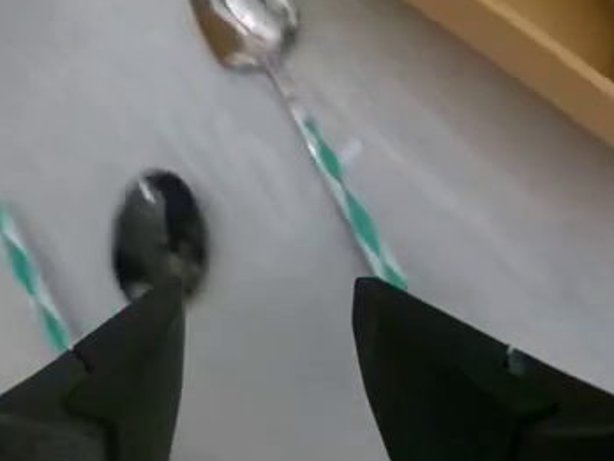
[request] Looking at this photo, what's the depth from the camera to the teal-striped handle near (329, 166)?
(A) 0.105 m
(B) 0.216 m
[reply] (B)
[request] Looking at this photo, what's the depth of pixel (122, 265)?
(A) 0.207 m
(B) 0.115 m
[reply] (A)
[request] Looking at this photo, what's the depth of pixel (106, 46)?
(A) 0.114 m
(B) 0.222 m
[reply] (B)
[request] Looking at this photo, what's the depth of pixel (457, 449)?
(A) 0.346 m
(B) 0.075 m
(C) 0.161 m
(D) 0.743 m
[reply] (B)
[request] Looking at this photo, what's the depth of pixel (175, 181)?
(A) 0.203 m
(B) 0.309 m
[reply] (A)
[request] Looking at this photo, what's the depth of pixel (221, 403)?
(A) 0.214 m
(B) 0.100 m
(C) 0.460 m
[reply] (A)
